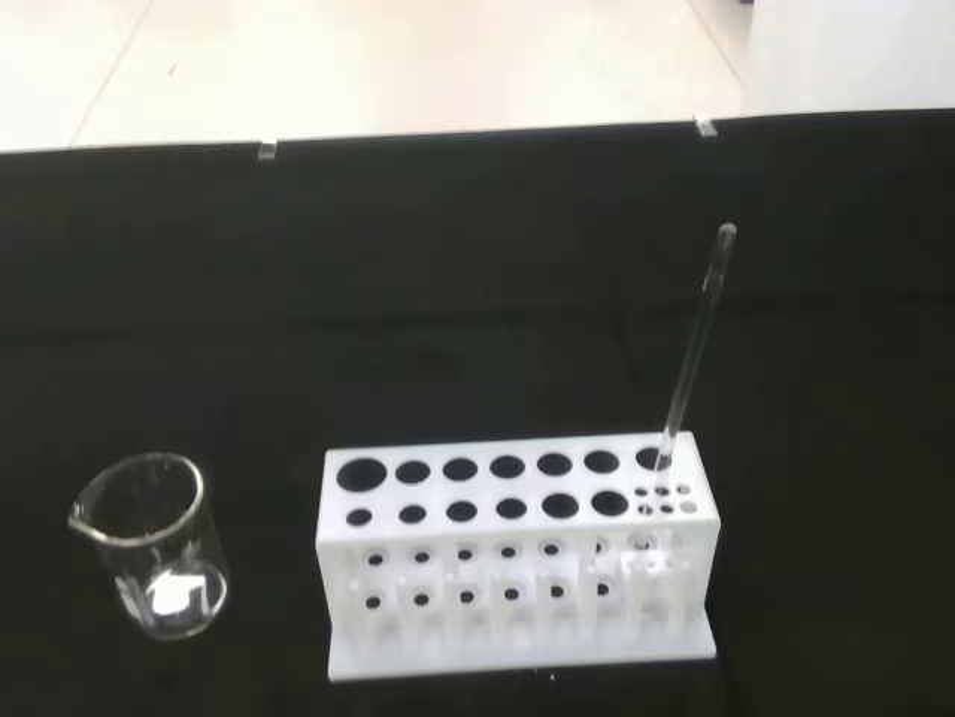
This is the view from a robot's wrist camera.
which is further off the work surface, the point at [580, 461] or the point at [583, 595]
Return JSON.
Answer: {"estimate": "point at [580, 461]"}
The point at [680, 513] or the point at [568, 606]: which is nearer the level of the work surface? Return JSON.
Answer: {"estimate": "point at [568, 606]"}
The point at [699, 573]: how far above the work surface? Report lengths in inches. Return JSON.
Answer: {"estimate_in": 1.4}
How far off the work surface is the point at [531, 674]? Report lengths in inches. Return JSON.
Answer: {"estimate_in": 0.0}
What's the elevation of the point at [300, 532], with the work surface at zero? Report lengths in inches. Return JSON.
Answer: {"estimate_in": 0.0}
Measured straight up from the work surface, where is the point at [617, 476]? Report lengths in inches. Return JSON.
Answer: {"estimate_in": 3.4}
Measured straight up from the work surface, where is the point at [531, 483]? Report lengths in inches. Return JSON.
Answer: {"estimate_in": 3.4}
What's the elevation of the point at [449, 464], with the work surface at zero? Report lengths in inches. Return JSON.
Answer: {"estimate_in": 3.3}
